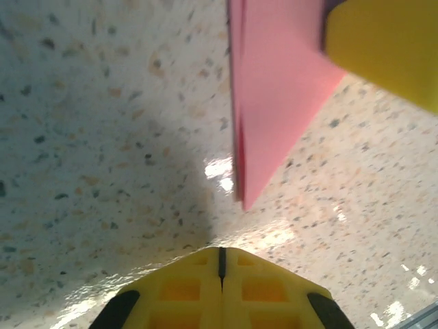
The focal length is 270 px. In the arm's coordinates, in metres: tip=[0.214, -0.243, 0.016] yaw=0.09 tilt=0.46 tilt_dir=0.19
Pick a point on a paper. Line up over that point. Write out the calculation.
Paper: pixel (274, 89)
Going straight down, the gripper lands at: (213, 248)
Error right in the image ≈ 0.021 m
Error up in the image ≈ 0.056 m
Image right, in the arm's axes = (cos(yaw), sin(yaw)) = (cos(0.09), sin(0.09)) = (0.996, 0.090)
Image up, in the arm's axes = (-sin(yaw), cos(yaw)) = (-0.090, 0.996)
Move = error right * image right + error up * image up = 0.021 * (0.996, 0.090) + 0.056 * (-0.090, 0.996) = (0.016, 0.058) m
New position = tip + move = (0.214, -0.243) + (0.016, 0.058) = (0.230, -0.185) m
Length of the move = sqrt(0.016^2 + 0.058^2) = 0.060 m
Lined up to begin with (within 0.02 m)? 0.060 >= 0.02, so no
